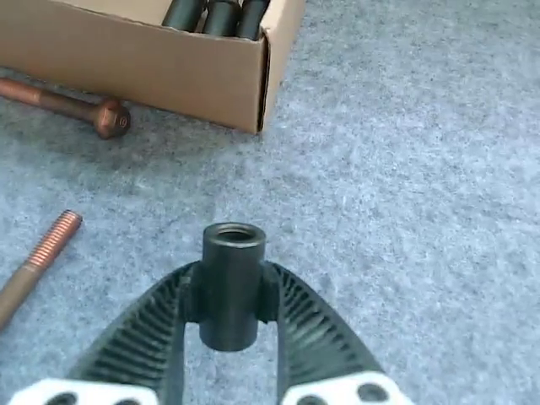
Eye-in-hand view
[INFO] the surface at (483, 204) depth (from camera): 0.198 m
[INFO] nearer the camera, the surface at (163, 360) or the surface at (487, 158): the surface at (163, 360)
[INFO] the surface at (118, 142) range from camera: 0.198 m
